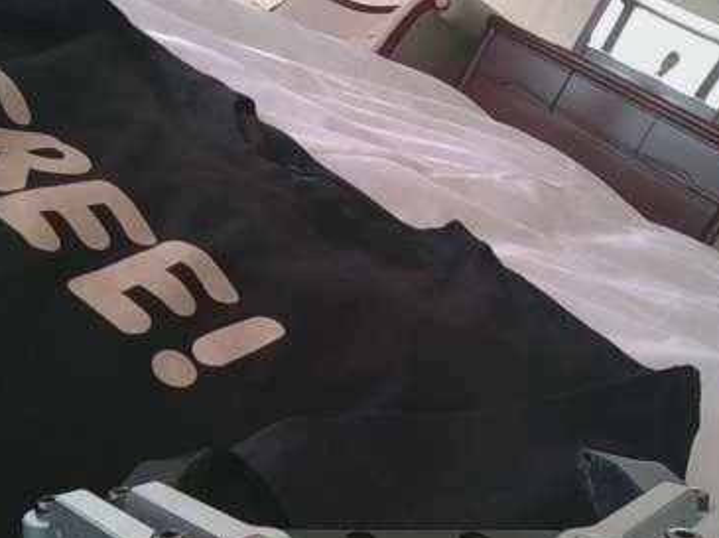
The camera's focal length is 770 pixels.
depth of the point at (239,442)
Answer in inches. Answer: 8.1 in
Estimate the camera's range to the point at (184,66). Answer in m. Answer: 0.479 m
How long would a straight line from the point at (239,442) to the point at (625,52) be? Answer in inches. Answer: 132.1 in
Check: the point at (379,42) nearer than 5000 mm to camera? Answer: yes
